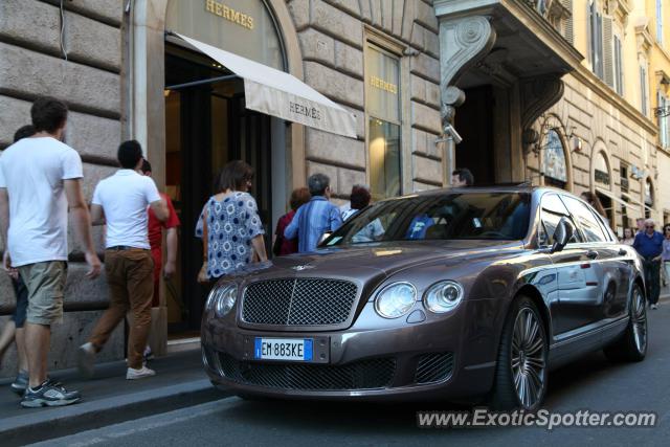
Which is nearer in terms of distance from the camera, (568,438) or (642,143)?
(568,438)

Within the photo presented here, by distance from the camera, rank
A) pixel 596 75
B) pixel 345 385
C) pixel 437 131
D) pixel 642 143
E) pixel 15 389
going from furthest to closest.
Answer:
pixel 642 143 → pixel 596 75 → pixel 437 131 → pixel 15 389 → pixel 345 385

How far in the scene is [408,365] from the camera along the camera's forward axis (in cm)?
379

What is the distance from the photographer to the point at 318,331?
3.90 meters

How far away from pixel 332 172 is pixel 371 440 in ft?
22.7

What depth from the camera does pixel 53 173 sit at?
457cm

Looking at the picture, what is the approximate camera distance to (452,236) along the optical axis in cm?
500

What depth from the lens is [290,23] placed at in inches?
393

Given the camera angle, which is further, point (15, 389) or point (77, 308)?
point (77, 308)

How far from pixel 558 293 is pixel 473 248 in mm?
765

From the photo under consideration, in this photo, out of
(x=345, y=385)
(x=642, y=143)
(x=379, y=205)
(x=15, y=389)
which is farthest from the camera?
(x=642, y=143)

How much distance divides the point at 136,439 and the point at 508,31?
12114 millimetres

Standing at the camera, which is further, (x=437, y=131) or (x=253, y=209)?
(x=437, y=131)

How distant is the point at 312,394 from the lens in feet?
12.8

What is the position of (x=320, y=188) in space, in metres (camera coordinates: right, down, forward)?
(-0.13, -0.31, 6.88)

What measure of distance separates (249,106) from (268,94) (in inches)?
15.3

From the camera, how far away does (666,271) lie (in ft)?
53.6

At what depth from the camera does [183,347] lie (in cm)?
780

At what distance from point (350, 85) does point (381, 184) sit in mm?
1897

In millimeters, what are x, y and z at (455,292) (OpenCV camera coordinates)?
(614, 351, 3893)

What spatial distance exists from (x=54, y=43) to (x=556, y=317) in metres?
4.76

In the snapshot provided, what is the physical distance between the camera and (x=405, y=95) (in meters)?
12.8

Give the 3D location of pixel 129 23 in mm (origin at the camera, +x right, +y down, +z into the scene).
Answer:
(-2018, -1962, 7523)
